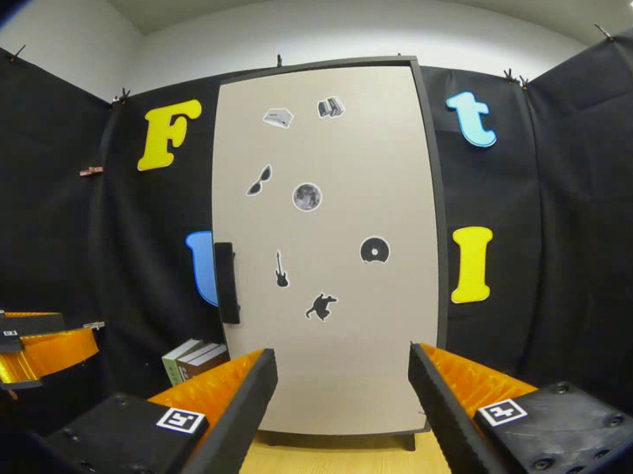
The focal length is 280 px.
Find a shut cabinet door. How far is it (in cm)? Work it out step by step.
Location: (324, 252)
Edge pixels: (233, 257), (438, 243)
Size in pixels = sqrt((438 - 233)^2 + (257 - 243)^2) = 205 px
Actual size: about 32.7 cm
Depth = focal length * actual size / size in pixels = 280 * 32.7 / 205 = 44.7 cm
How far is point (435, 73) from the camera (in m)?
1.023
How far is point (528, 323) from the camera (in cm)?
82.0
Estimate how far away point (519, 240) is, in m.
0.935
